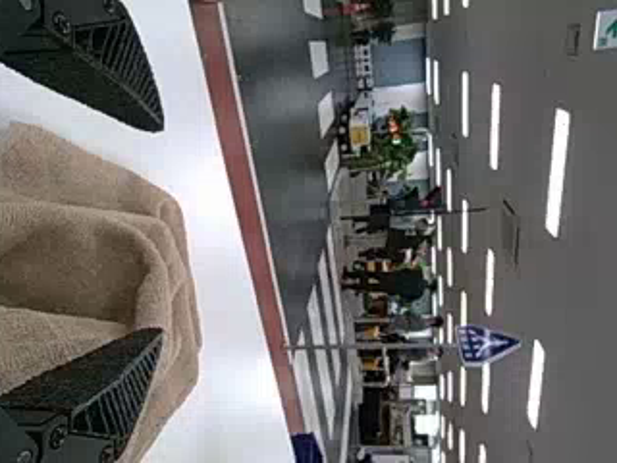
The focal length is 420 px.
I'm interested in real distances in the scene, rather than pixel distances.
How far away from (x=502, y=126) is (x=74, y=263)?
21.030ft

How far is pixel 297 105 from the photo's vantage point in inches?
198.69

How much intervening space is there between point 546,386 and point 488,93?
4.32 metres

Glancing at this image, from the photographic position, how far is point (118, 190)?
0.38m

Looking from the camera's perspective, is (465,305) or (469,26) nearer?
(469,26)

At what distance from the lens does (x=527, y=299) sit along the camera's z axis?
5127 mm

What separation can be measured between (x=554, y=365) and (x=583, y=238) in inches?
63.86

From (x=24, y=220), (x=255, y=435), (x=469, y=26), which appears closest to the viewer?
(x=24, y=220)

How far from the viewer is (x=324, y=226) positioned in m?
6.29

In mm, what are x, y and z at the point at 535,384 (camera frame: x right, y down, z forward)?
(2713, 1836, 4859)

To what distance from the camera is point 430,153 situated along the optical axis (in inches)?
395.33

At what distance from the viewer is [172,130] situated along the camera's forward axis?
1.631ft

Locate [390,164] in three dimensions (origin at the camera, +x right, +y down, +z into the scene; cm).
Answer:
(178.4, -144.5, 899.3)

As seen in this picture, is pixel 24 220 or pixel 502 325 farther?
pixel 502 325

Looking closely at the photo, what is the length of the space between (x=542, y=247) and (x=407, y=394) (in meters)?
5.52

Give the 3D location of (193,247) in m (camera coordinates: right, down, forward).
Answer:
(-0.143, 0.020, 0.531)

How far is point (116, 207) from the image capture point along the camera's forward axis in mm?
381

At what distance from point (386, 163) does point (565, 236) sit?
5.32 metres

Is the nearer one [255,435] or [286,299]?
[255,435]

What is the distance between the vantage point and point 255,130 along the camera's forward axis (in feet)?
11.27

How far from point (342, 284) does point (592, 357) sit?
4.28 meters

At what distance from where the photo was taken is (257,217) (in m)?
3.35

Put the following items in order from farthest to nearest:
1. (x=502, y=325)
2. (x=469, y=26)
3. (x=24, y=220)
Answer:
(x=469, y=26) → (x=502, y=325) → (x=24, y=220)
